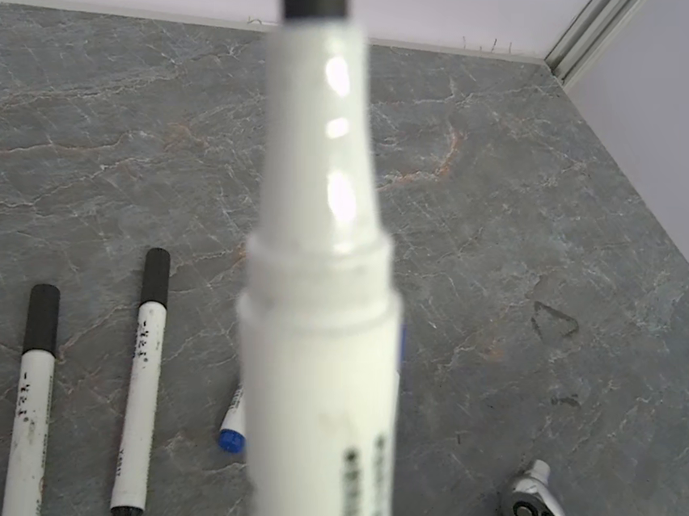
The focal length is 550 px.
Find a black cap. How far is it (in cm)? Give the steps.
Pixel: (40, 335)
Endpoints: (39, 349), (44, 283)
Size in pixels = √((44 − 39)² + (349 − 283)²) = 66 px
Physical size ≈ 3.1 cm
Depth = focal length × physical size / size in pixels = 550 × 3.1 / 66 = 25.8 cm
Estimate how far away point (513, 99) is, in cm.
56.9
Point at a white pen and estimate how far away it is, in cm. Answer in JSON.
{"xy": [35, 385], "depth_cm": 24.1}
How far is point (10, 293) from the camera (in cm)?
27.0
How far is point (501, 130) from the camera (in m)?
0.529
